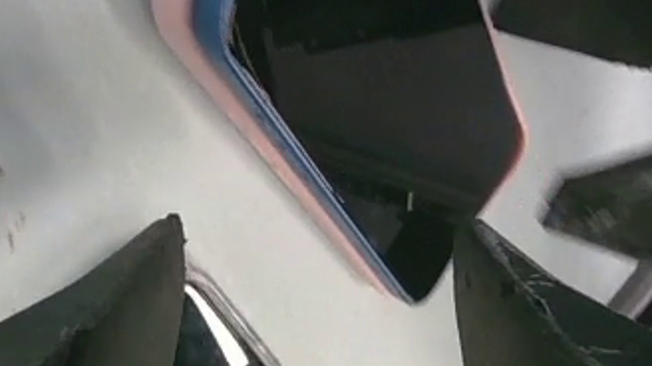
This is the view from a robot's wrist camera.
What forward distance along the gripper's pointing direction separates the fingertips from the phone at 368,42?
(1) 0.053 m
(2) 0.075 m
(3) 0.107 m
1
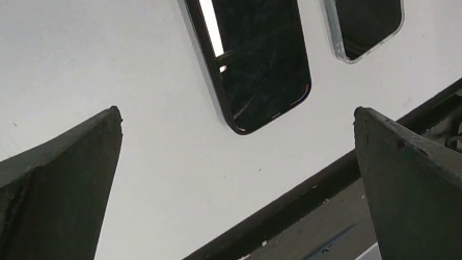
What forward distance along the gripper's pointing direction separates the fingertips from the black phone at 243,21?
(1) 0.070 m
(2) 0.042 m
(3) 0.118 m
3
